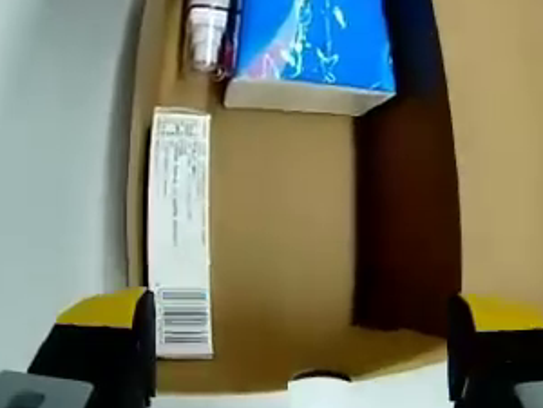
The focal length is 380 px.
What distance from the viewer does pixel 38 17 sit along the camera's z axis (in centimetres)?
21.4

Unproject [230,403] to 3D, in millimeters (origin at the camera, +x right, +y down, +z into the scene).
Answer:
(-28, 136, 232)

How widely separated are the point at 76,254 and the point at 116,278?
29 mm

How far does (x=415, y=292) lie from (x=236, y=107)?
0.16 m

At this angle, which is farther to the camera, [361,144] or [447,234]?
[361,144]

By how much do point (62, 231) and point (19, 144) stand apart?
2.54 inches

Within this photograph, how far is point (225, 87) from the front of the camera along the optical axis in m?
0.22

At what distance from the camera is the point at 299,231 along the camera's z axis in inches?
9.89

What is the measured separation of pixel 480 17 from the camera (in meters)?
0.19

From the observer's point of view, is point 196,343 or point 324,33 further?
point 324,33

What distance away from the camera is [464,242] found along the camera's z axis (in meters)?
0.18

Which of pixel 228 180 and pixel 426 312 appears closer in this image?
pixel 426 312

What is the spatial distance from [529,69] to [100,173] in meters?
0.28

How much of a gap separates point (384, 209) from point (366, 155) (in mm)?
42

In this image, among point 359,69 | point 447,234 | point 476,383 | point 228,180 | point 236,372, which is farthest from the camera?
point 228,180

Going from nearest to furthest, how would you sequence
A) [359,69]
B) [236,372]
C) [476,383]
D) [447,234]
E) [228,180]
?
1. [476,383]
2. [236,372]
3. [447,234]
4. [359,69]
5. [228,180]

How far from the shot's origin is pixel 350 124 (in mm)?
263

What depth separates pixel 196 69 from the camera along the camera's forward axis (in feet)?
0.75

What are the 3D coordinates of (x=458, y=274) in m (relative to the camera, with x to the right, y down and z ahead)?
(0.094, 0.040, 0.177)

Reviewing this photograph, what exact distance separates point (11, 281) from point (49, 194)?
66 mm

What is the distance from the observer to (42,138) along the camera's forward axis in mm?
214

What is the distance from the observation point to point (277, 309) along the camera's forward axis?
24.5 centimetres

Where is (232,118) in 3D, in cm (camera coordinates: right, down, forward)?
(-2.6, -5.5, 24.5)
